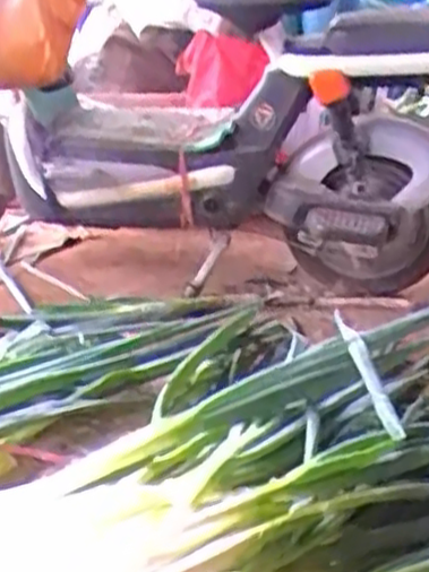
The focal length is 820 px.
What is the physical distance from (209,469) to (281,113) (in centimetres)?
100.0

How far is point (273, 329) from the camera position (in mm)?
1520

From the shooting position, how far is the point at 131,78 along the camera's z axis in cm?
258.9

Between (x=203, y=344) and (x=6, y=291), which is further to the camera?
(x=6, y=291)

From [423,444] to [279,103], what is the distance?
2.919 feet

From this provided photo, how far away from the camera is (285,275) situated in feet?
6.420

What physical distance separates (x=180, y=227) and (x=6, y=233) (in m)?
0.471

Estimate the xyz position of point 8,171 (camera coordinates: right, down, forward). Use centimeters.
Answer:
(-44.4, -24.6, 178.3)

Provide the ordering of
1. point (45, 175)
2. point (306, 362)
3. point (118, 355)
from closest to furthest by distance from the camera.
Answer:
point (306, 362), point (118, 355), point (45, 175)

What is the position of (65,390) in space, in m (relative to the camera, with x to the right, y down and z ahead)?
(-0.217, 0.152, 1.176)

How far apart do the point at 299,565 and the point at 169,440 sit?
0.264 meters

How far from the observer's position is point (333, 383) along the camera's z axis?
3.678 feet

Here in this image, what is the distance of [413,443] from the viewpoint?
100.9 cm

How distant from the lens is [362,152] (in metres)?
1.725

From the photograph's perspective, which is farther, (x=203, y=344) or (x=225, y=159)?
(x=225, y=159)

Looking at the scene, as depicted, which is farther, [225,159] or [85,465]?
[225,159]

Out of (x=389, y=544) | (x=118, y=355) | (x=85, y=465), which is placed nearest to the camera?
(x=389, y=544)

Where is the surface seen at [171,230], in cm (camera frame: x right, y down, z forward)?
(-9.8, -12.5, 187.5)

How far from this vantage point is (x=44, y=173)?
5.594 feet

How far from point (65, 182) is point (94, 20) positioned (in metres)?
0.923

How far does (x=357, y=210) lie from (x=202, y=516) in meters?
1.052

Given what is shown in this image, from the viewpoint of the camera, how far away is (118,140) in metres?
1.753

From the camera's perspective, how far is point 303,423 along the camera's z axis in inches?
39.56
